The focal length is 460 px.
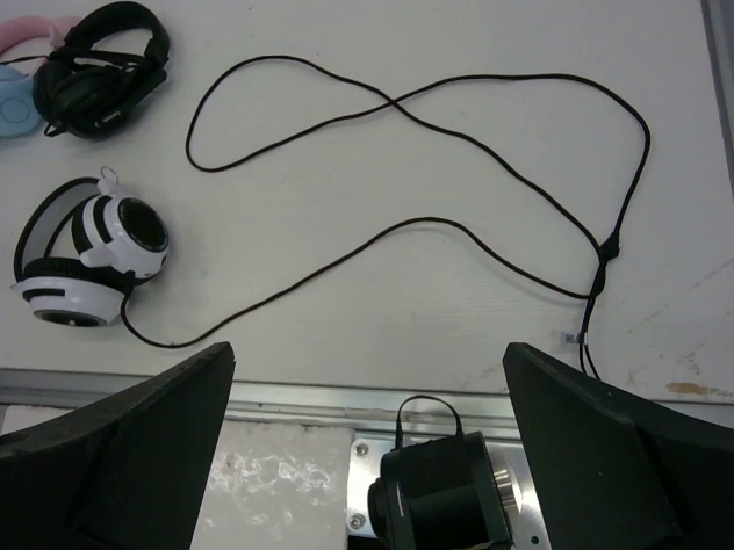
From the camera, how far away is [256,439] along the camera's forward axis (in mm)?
446

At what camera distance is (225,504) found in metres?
0.435

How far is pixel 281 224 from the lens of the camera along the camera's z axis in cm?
51.2

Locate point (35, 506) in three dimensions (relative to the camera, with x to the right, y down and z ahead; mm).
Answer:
(-46, 32, 63)

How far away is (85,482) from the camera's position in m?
0.073

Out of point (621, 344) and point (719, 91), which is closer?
point (621, 344)

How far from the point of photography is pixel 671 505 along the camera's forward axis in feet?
0.218

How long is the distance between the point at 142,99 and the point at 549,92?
1.624 ft

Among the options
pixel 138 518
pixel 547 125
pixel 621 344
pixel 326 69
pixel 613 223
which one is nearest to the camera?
pixel 138 518

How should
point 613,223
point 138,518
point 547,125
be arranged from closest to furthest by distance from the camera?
point 138,518 → point 613,223 → point 547,125

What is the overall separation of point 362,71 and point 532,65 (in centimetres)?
19.3

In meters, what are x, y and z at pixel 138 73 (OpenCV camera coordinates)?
(-0.288, -0.254, 0.575)

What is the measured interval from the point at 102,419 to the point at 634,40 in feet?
1.919

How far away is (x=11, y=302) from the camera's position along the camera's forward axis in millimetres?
570

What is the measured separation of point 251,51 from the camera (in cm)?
59.3

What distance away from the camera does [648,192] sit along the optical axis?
432 mm

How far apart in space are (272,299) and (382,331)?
12.5 centimetres

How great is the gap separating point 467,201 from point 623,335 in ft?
0.634

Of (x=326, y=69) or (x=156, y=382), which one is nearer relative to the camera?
(x=156, y=382)

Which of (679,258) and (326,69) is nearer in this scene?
(679,258)

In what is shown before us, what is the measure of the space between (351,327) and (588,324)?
0.732ft

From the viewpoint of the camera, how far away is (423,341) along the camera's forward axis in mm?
441

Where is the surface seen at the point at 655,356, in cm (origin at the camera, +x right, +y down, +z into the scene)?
(25.2, 7.2, 39.2)
